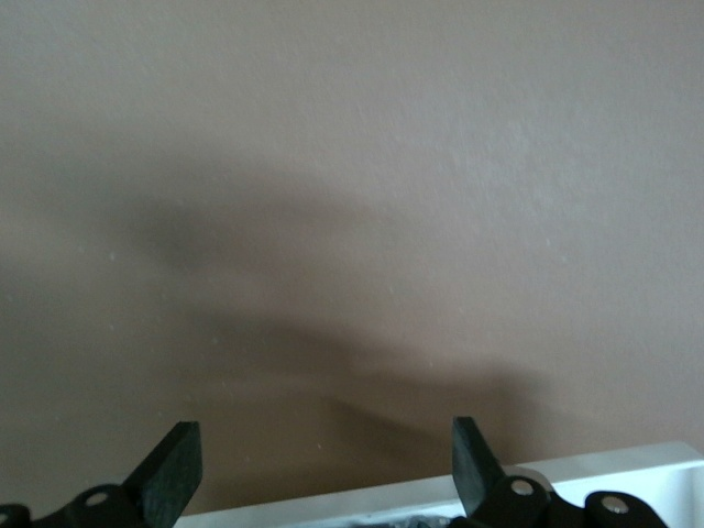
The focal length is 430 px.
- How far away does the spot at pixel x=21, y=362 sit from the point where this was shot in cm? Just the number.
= 21.6
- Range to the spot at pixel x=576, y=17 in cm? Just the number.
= 18.0
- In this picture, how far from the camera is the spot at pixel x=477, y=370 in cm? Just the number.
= 21.4
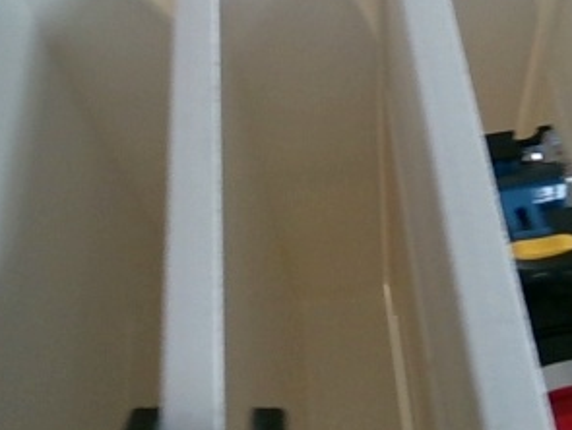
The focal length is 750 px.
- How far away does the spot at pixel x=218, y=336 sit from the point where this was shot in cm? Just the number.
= 15.5
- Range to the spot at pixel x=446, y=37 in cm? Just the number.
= 18.9
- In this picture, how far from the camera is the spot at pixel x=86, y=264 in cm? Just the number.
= 26.2
